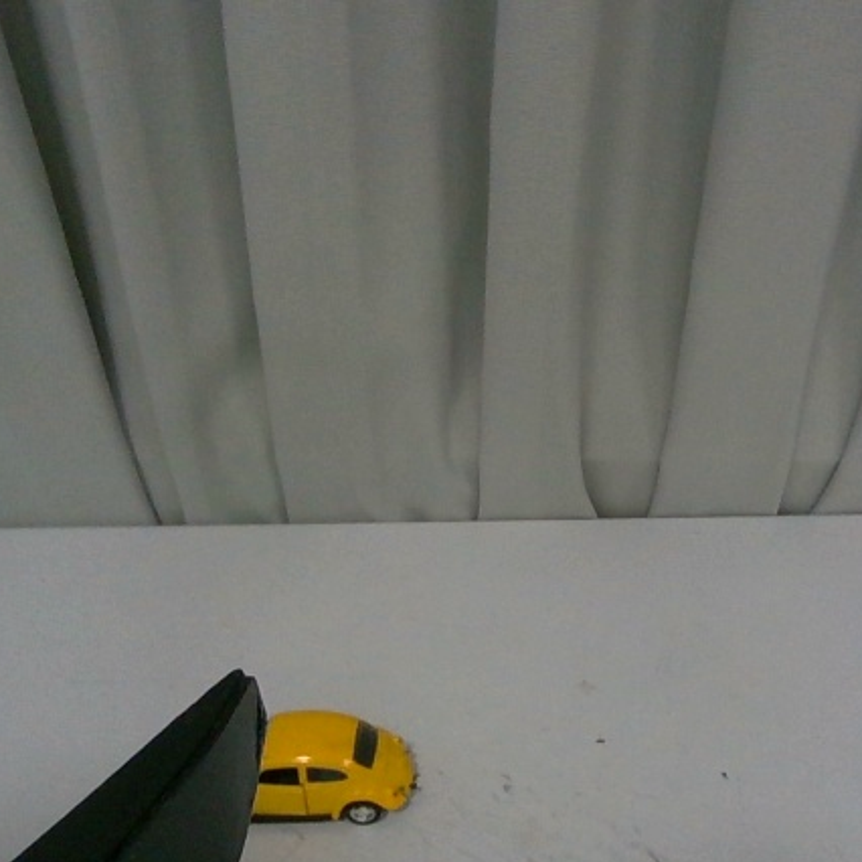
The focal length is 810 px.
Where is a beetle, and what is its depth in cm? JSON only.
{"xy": [324, 765], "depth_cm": 33.2}
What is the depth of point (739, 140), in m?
0.402
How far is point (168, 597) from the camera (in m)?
0.538
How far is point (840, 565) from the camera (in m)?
0.560
